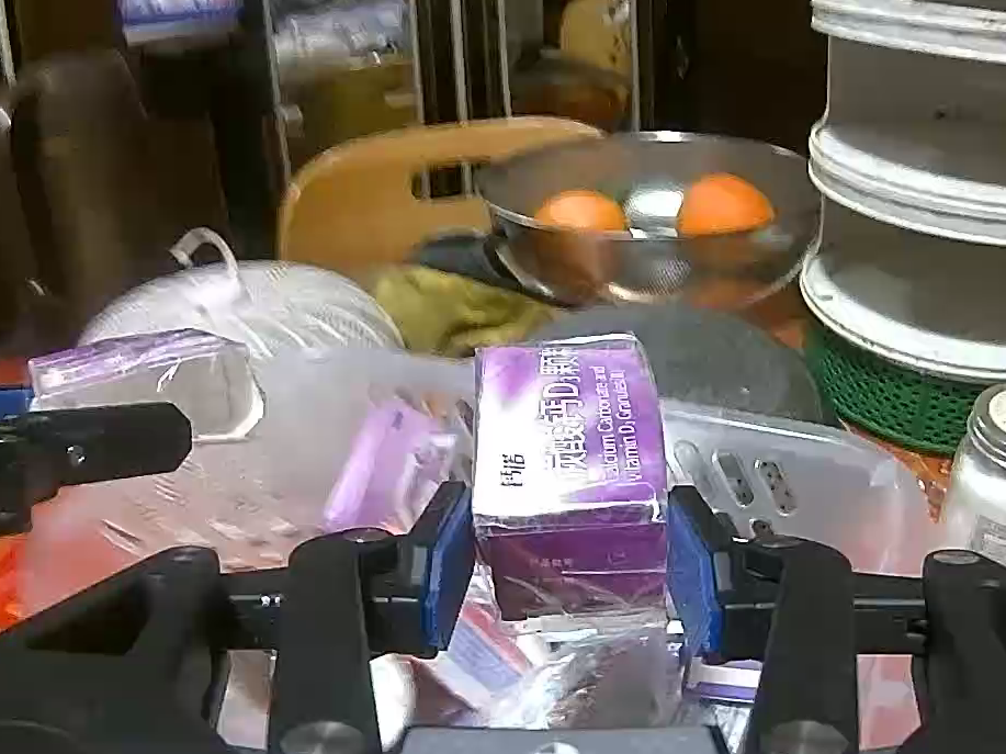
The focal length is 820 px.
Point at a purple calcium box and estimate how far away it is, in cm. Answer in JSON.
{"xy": [568, 425], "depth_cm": 14.2}
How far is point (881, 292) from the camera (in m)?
0.498
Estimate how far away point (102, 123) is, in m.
0.550
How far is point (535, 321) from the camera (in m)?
0.588
